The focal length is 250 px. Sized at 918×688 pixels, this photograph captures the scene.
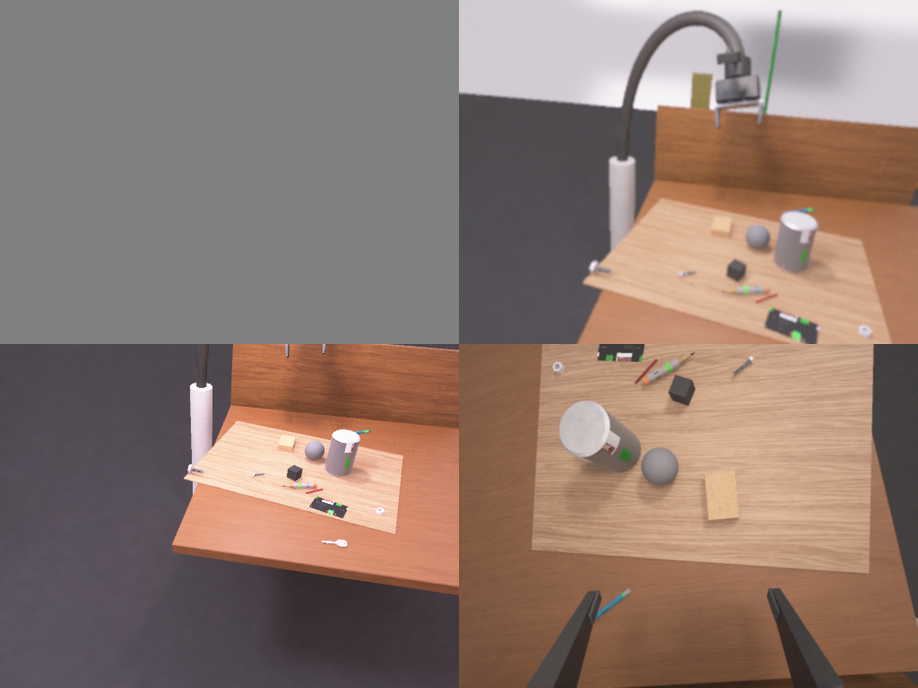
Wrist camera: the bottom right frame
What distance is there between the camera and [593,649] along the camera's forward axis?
43.4cm

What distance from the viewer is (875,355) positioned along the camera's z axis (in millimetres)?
904

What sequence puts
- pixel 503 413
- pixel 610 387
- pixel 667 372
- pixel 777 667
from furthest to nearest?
1. pixel 503 413
2. pixel 610 387
3. pixel 667 372
4. pixel 777 667

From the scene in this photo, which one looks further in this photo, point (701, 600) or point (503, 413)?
point (503, 413)

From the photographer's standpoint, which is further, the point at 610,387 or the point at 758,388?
the point at 610,387

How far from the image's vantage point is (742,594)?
15.18 inches

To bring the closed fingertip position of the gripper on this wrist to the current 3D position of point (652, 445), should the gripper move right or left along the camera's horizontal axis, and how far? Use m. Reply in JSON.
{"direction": "left", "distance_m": 0.058}

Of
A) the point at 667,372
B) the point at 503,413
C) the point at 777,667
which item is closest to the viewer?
the point at 777,667

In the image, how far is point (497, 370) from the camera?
1.627ft

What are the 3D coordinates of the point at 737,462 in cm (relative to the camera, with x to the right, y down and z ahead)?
(7.6, -8.3, 39.1)

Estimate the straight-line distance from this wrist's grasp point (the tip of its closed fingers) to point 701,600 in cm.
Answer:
26.7

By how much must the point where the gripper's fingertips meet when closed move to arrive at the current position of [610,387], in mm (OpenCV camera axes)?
(-133, -268, 293)

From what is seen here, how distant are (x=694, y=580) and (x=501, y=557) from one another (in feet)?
1.22

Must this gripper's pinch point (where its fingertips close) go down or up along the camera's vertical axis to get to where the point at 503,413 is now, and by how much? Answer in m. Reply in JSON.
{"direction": "up", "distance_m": 0.242}

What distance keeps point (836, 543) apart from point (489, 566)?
60.4cm

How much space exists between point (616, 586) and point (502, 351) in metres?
0.50

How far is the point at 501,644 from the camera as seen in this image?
18.63 inches

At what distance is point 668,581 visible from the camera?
1.346ft

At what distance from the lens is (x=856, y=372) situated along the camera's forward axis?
360 mm

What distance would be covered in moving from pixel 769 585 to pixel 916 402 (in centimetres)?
96.2

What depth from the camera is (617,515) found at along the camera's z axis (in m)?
0.43

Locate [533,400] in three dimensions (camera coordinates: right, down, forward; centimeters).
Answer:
(-29.0, -21.6, 47.6)

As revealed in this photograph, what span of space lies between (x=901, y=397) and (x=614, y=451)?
1048 mm

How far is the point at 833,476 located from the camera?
0.36 meters

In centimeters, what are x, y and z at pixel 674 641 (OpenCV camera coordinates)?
(-2.2, 20.1, 40.5)

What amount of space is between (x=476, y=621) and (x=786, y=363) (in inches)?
27.92
